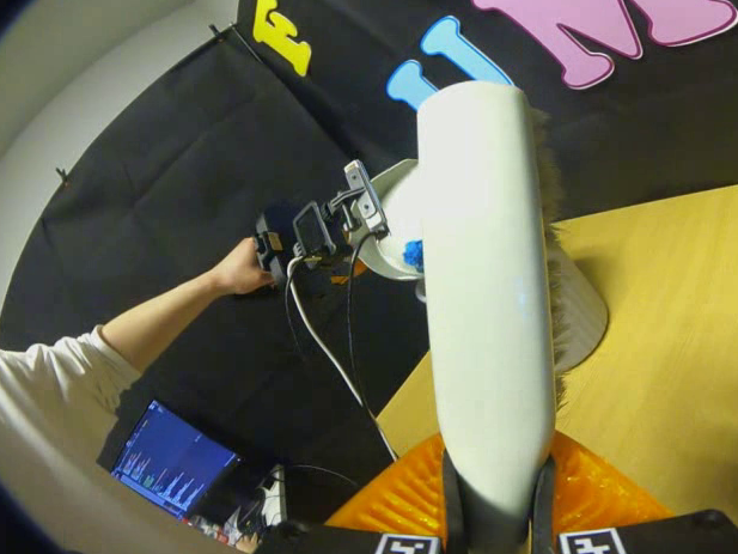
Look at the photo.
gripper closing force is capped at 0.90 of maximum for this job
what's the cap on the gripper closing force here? the gripper closing force is capped at 0.90 of maximum.
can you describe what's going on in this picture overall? an orange-fingered gripper is holding a white brush upright in front of the camera, while a person in a light long top reaches in from the left with another handheld device by a white scoop. behind them is a black backdrop with big colorful letters, and a lit screen sits at the lower left.
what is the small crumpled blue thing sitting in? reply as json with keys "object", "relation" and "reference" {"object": "crumpled blue thing", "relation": "in", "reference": "white dustpan"}
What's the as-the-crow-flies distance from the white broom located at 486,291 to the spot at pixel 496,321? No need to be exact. Roughly 1 centimetre.
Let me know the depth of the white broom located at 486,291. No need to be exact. That's 9 centimetres.
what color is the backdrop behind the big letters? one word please black
